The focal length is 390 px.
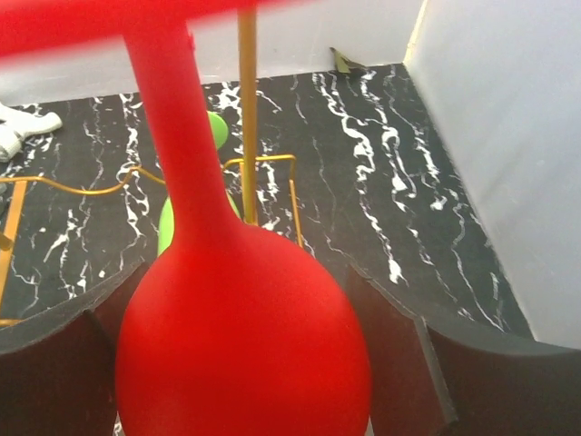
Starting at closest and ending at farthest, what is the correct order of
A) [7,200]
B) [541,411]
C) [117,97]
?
[541,411] → [7,200] → [117,97]

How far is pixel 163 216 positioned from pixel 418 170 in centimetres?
29.8

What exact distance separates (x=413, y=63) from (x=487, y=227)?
0.252 meters

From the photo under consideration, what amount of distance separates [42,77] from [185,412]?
0.526m

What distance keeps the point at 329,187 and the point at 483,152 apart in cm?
16.6

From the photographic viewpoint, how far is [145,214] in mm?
423

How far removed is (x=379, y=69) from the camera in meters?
0.561

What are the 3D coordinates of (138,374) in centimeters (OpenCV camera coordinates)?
(-3.8, 3.9, 9.5)

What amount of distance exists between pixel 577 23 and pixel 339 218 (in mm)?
251

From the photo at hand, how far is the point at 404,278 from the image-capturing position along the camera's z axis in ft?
1.347

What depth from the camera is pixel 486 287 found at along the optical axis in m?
0.413

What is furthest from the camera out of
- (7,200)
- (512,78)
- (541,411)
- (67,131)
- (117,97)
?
(117,97)

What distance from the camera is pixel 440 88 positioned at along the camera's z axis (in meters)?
0.502

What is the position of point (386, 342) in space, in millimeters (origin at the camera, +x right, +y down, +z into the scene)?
(25, 33, 105)

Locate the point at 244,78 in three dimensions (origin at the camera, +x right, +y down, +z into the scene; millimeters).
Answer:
(-27, -82, 230)

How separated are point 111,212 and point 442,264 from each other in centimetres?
36.0

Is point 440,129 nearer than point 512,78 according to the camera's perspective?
No

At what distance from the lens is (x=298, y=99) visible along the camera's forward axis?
0.523 m

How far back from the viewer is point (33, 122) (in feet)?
1.475

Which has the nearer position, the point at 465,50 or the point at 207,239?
the point at 207,239

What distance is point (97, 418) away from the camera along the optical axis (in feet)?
0.311

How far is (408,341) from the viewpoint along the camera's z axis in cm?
9.3
